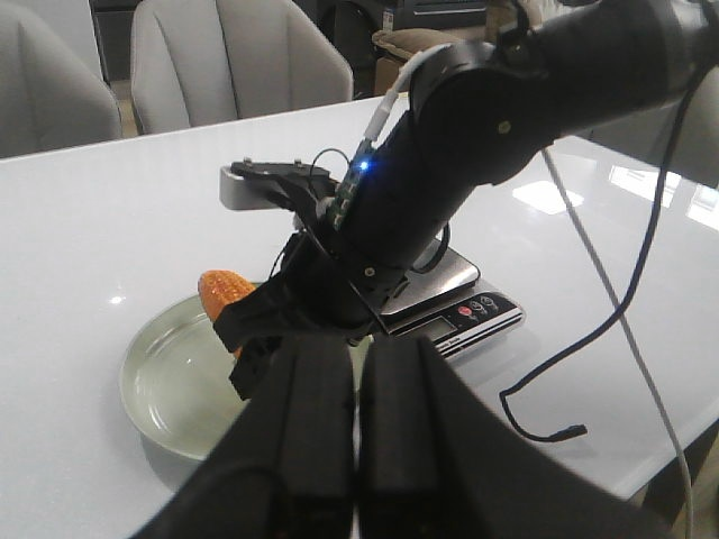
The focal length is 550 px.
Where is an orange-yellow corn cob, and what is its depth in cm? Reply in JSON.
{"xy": [220, 286], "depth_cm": 42.8}
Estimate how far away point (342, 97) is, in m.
1.231
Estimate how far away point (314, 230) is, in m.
0.316
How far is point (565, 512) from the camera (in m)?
0.060
